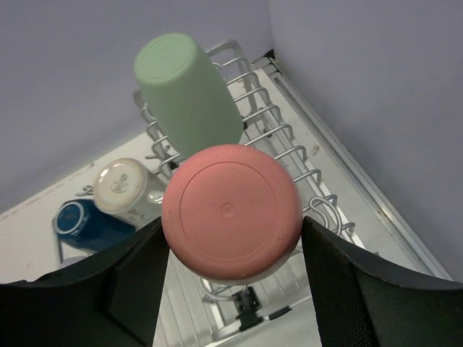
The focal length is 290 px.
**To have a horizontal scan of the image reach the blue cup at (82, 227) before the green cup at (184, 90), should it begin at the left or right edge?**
Left.

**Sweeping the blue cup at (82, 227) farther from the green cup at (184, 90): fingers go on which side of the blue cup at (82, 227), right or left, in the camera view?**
Right.

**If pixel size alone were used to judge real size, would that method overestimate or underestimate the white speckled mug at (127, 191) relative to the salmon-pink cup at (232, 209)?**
Underestimate.

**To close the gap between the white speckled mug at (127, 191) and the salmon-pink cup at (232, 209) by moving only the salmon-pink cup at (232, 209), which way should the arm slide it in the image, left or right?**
Left.

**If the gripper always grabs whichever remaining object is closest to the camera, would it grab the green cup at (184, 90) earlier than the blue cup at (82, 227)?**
Yes.

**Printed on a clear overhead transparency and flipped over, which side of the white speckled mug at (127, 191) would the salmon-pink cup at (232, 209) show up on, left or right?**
Left.

